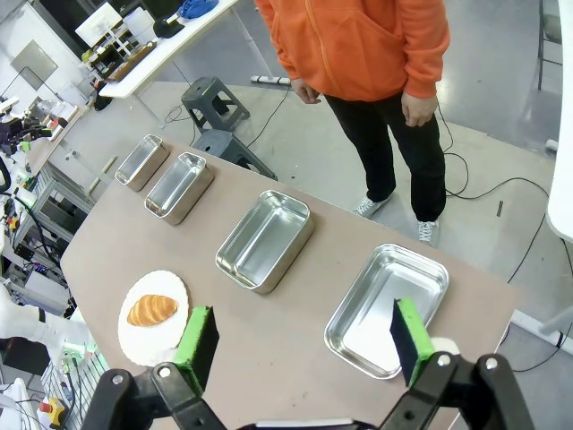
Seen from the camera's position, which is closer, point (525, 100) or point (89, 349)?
point (89, 349)

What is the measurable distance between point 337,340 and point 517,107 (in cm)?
178.7

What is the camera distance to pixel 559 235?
1.357 ft

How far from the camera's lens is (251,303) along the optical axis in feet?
1.909

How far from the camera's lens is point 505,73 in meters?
1.575

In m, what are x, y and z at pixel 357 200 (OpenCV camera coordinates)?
(0.365, -0.111, 1.643)

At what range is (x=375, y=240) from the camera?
54.1 cm

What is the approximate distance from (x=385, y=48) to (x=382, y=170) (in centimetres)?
77.5

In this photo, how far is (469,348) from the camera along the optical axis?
393 mm

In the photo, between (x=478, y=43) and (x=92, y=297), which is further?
(x=478, y=43)

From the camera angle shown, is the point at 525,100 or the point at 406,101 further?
the point at 525,100

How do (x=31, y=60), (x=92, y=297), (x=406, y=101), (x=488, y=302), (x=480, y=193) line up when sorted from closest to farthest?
1. (x=488, y=302)
2. (x=406, y=101)
3. (x=92, y=297)
4. (x=480, y=193)
5. (x=31, y=60)

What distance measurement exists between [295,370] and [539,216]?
134.7 centimetres

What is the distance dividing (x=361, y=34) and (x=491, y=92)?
148.9cm

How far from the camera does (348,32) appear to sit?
23.41 inches

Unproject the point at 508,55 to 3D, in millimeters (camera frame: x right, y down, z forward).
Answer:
(1504, -1127, 1624)

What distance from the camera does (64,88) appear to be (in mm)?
4120

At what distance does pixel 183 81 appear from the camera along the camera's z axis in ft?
10.866

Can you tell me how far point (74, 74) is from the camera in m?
4.153

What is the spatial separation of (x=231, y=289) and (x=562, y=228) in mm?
624

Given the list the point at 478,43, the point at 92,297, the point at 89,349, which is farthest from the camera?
the point at 478,43

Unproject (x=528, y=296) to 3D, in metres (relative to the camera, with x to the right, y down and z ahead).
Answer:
(0.980, 0.305, 1.029)

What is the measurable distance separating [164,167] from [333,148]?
1.195 metres
